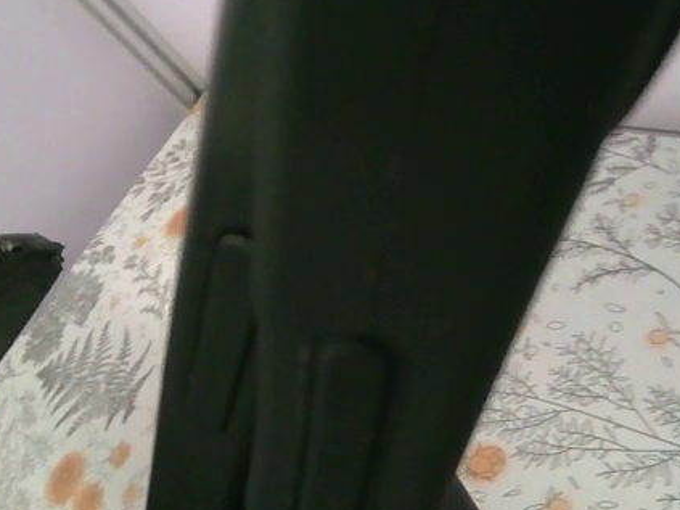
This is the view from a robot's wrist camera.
The spot at <2, 491> lies at roughly 563 millimetres from the camera.
Measured from the camera, the closer of the spot at <470, 82> and the spot at <172, 156> is the spot at <470, 82>.
Seen from the camera, the spot at <529, 435> lies at a depth of 348 millimetres.
From the viewpoint, the spot at <58, 166> is farther than the spot at <497, 446> by approximately 375 millimetres.
The spot at <563, 401> appears at a camera distance of 348 millimetres.
The estimated distance from the spot at <529, 435> to the spot at <470, 82> is 337 millimetres.
The 3D distance between the spot at <172, 156> and the spot at <58, 166> comes to 121 millimetres.
